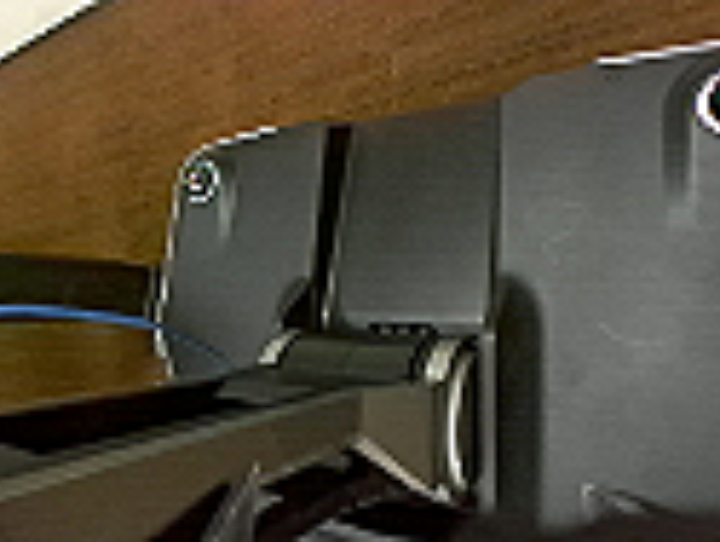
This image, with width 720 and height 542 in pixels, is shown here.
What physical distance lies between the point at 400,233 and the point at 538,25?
38.5cm

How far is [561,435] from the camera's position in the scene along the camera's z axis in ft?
1.34

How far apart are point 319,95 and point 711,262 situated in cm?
65.1

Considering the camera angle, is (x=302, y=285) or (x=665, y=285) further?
(x=302, y=285)

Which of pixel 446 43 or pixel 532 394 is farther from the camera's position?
pixel 446 43

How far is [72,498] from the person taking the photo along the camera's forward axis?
153 millimetres

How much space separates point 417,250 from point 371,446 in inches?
10.27

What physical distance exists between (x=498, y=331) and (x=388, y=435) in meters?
0.16

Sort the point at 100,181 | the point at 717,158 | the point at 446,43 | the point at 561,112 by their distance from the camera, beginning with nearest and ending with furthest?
the point at 717,158
the point at 561,112
the point at 446,43
the point at 100,181

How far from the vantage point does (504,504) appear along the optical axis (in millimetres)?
411

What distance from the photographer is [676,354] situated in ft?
1.28

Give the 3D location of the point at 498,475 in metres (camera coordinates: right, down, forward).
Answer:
(0.111, 0.165, 0.422)

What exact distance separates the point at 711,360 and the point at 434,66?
0.56 meters

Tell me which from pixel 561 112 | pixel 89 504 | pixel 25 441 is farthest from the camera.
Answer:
pixel 561 112

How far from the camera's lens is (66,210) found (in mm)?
1198

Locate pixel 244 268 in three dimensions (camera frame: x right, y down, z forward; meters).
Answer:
(-0.132, -0.003, 0.594)

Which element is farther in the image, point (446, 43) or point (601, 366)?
point (446, 43)

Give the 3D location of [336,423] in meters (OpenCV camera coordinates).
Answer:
(-0.012, 0.081, 0.275)

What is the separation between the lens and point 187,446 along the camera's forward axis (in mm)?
191

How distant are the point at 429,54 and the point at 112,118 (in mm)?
740

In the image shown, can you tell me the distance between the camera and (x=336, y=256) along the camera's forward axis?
0.57 meters

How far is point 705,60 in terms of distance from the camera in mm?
402

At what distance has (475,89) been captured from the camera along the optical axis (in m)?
0.74
